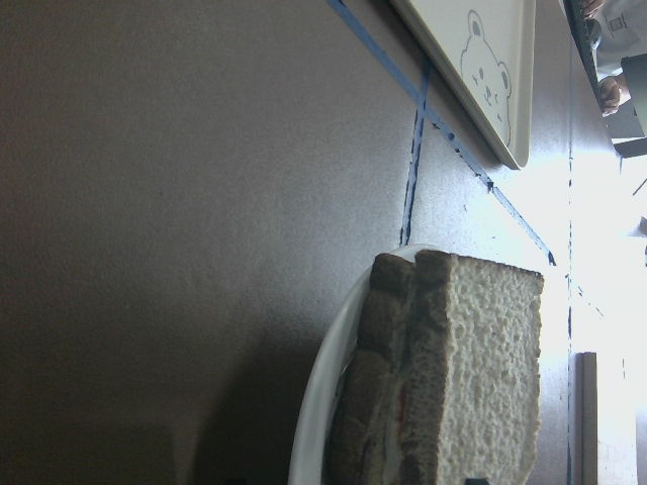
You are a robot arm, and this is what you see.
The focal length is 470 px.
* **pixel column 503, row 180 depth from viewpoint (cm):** 41.3
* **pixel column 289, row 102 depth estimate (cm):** 20.2
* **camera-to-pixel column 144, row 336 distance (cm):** 14.3
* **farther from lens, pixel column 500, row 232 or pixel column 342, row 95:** pixel column 500, row 232
